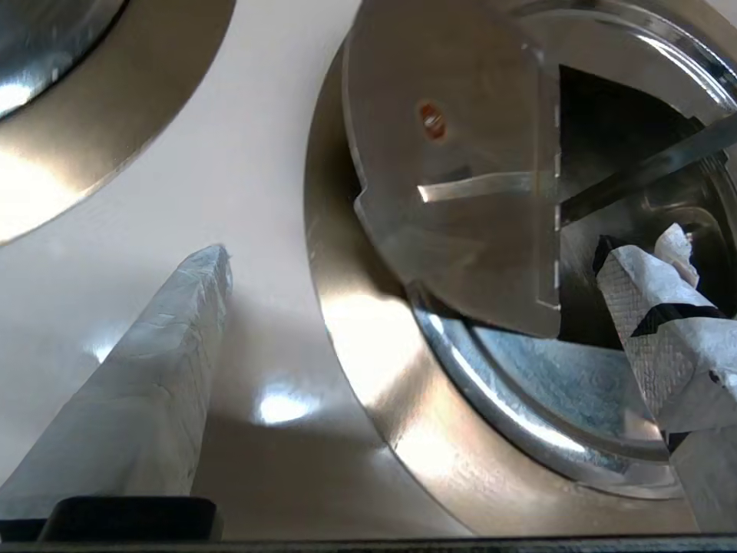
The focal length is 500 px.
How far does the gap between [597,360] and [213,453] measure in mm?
143

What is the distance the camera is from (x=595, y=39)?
0.789 feet

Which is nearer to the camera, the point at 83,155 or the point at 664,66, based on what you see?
the point at 83,155

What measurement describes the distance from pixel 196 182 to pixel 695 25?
0.263 meters

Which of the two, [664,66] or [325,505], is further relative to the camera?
[664,66]

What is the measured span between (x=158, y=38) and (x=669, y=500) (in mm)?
255

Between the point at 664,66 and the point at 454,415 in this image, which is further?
the point at 664,66

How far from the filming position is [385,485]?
163 millimetres

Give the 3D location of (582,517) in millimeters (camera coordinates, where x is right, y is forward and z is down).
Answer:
(76, 174, 86)

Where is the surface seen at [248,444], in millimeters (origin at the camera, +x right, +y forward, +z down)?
(-37, 154, 52)

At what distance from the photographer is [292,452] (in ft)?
0.515

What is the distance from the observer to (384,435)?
16.5cm

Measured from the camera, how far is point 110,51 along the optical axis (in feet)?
0.575

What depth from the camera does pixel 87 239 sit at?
157mm

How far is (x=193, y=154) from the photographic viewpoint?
0.175 meters

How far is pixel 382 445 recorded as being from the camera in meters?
0.165
